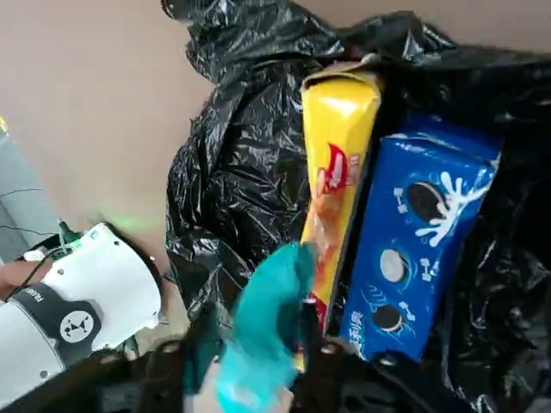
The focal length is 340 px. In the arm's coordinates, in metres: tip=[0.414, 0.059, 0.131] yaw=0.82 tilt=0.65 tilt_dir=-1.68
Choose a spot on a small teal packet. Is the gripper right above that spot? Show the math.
Small teal packet: at (263, 330)
Going straight down, the gripper lands at: (259, 319)
Offset right in the image ≈ 0.006 m
Offset up in the image ≈ 0.001 m
Image right, in the arm's axes = (cos(yaw), sin(yaw)) = (cos(0.82), sin(0.82)) = (0.682, 0.731)
Image up, in the arm's axes = (-sin(yaw), cos(yaw)) = (-0.731, 0.682)
Move = offset right · image right + offset up · image up = 0.006 · (0.682, 0.731) + 0.001 · (-0.731, 0.682) = (0.003, 0.005) m
Goal = tip + move = (0.414, 0.059) + (0.003, 0.005) = (0.417, 0.064) m
Length of the move = √(0.003² + 0.005²) = 0.006 m
Lined up (within 0.02 m)? 0.006 < 0.02, so yes
